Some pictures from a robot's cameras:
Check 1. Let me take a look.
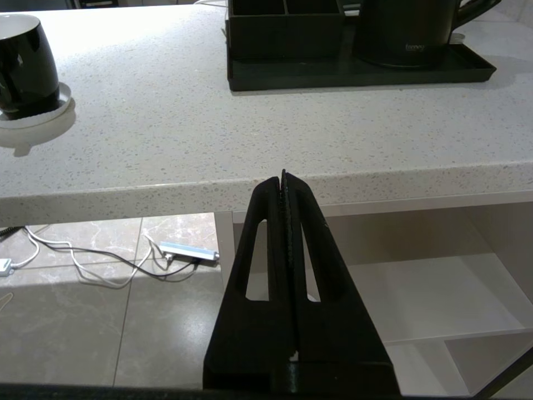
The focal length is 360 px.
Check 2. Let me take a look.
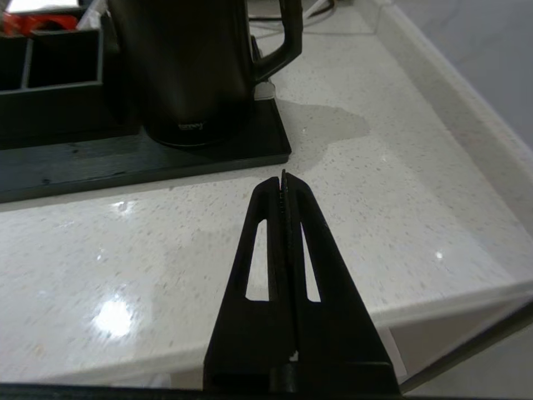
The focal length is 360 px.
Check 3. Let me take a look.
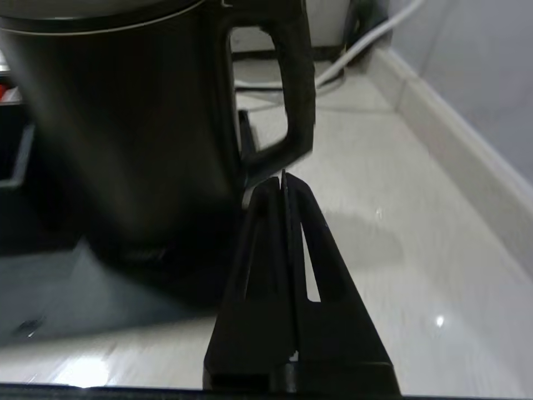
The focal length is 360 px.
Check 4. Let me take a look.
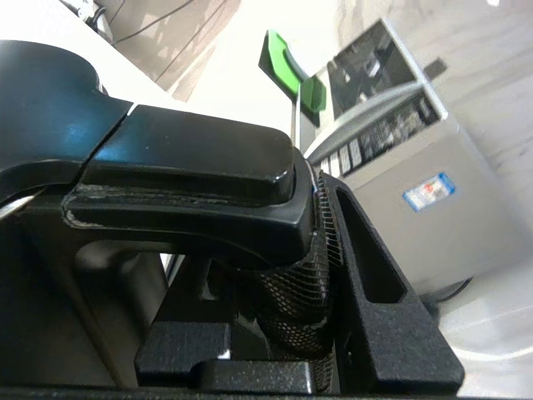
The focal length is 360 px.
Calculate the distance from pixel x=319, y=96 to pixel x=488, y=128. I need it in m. 0.439
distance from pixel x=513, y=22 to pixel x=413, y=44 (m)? 0.394
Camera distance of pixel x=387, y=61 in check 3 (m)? 0.450
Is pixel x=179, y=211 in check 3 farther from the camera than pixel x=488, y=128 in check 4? No.
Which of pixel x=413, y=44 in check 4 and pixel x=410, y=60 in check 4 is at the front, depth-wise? pixel x=410, y=60 in check 4
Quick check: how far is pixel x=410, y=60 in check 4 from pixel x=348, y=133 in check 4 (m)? 0.163
